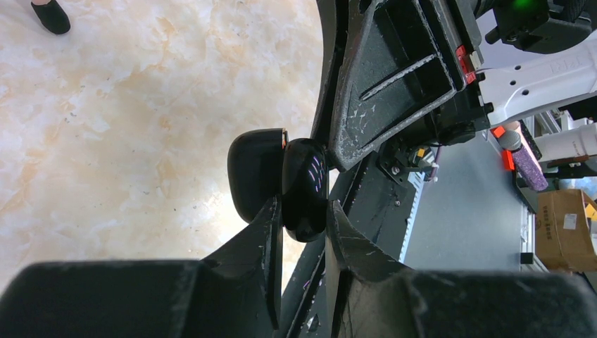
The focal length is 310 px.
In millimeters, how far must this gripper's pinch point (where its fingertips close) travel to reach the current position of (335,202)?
20

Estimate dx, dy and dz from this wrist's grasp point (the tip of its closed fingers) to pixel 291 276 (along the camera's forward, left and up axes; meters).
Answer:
(0.200, 0.013, -0.104)

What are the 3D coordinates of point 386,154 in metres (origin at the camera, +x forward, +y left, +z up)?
(0.492, -0.135, 0.023)

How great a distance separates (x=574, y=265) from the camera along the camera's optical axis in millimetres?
2571

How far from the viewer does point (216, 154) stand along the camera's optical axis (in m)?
0.33

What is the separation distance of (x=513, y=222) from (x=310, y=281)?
2.103ft

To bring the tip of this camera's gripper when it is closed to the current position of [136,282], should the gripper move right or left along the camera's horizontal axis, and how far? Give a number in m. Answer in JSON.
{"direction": "left", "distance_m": 0.019}

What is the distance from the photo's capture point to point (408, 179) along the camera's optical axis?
0.52 m

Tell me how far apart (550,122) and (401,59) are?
128.1cm

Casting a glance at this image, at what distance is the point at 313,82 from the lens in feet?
1.46

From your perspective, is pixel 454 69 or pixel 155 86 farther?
pixel 155 86

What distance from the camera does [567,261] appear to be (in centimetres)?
256.1

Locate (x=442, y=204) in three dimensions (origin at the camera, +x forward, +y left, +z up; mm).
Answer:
(570, -262, -67)

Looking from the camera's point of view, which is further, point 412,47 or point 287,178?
point 412,47

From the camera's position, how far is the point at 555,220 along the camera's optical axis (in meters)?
2.64

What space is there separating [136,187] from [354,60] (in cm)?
22.7

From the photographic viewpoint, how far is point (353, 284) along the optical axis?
6.2 cm

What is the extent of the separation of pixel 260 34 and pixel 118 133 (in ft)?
0.74

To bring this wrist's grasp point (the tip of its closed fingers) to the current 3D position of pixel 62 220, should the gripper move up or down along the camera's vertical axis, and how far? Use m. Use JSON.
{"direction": "down", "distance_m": 0.021}

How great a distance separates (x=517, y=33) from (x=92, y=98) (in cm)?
35.1

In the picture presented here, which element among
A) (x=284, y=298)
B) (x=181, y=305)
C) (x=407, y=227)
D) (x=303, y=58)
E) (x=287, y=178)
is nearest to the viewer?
(x=181, y=305)

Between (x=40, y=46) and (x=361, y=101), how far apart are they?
281 millimetres

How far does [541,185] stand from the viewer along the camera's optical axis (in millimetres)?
853

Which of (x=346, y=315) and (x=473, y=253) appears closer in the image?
(x=346, y=315)

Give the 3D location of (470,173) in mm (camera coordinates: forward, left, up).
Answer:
(670, -370, -10)

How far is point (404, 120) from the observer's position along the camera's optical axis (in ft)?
0.52

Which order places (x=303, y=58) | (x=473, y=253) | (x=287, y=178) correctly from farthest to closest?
(x=473, y=253) → (x=303, y=58) → (x=287, y=178)
